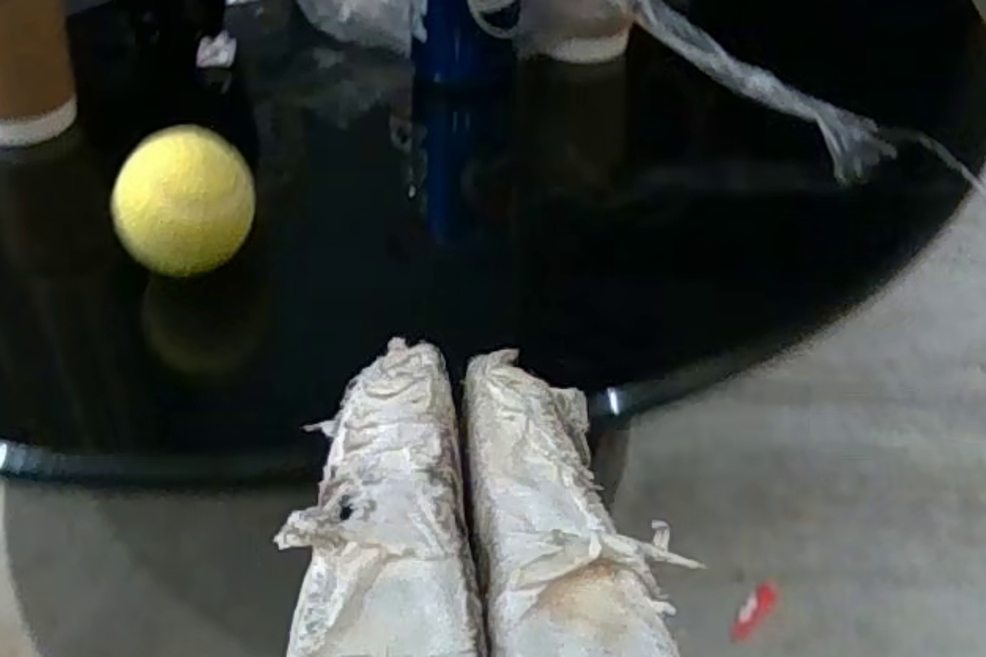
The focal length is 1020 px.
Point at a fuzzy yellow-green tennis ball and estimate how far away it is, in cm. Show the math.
Pixel: (183, 196)
Endpoints: (131, 254), (235, 151)
Apparent span = sqrt((235 - 131)^2 + (254 - 151)^2) = 146 px
Actual span ≈ 6.8 cm
Depth = focal length * actual span / apparent span = 1020 * 6.8 / 146 = 47.5 cm
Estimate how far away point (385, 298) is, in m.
0.481
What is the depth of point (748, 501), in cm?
93.2
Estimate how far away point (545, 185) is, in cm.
54.4
